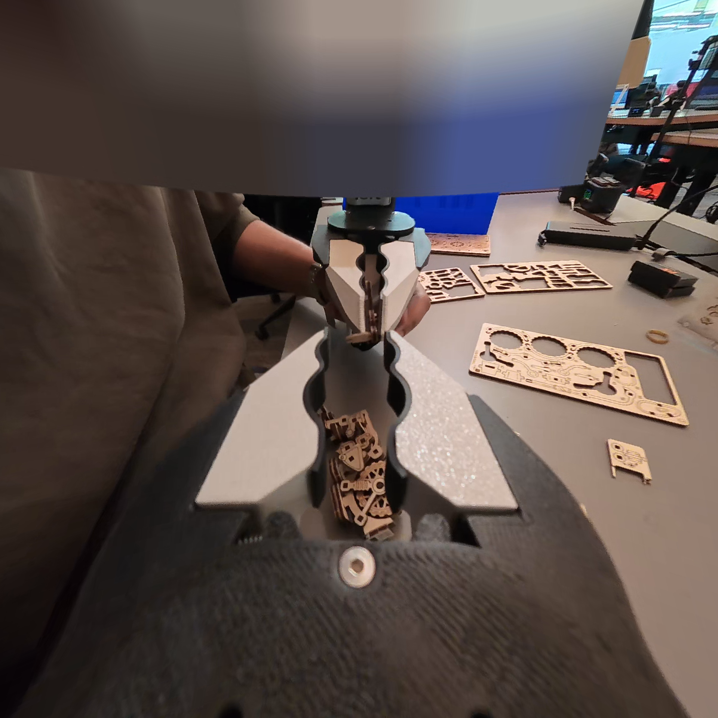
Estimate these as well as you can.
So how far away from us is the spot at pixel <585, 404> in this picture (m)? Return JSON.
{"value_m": 0.258}
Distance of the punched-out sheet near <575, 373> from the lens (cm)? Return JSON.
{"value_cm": 28.4}
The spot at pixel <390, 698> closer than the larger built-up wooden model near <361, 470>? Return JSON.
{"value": true}
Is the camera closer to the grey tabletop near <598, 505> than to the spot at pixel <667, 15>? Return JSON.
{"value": true}
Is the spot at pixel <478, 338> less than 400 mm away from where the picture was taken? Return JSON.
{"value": true}
